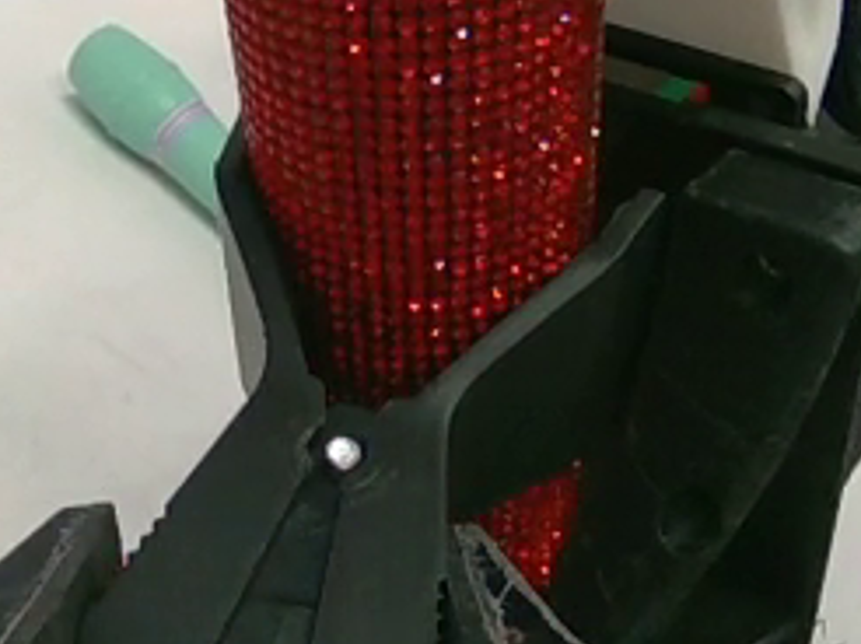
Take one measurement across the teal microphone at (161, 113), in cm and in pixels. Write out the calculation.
Physical size ≈ 4.3 cm
Edge pixels: (131, 152), (187, 81)
Apparent size = √((187 - 131)² + (152 - 81)²) = 90 px
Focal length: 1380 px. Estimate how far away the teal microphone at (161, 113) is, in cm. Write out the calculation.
Depth = focal length · physical size / apparent size = 1380 · 4.3 / 90 = 65.9 cm
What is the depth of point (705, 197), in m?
0.166
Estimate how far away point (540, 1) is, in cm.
13.5
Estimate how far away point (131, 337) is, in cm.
57.0
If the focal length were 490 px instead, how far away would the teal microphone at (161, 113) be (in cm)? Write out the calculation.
Depth = focal length · physical size / apparent size = 490 · 4.3 / 90 = 23.4 cm
